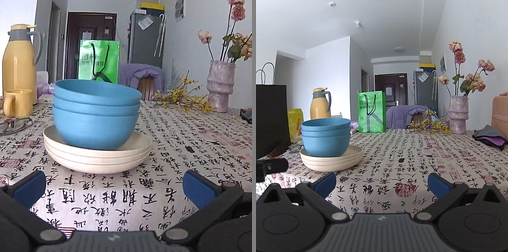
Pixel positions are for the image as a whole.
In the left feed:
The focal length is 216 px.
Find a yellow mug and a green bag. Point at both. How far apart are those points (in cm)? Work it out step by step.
Yellow mug: pixel (17, 102), depth ≈ 61.2 cm
Green bag: pixel (98, 60), depth ≈ 89.8 cm
Difference across the image ≈ 30.5 cm
Depth difference = 89.8 - 61.2 = 28.6 cm
Straight-line distance = √(difference across the image² + depth difference²) = √(30.5² + 28.6²) = 41.8 cm
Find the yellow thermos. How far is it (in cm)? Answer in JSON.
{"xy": [19, 62], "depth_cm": 71.7}
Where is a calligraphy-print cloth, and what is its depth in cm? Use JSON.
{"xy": [173, 158], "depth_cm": 41.5}
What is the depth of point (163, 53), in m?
3.33
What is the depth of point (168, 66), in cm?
306.0
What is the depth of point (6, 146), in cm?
40.8
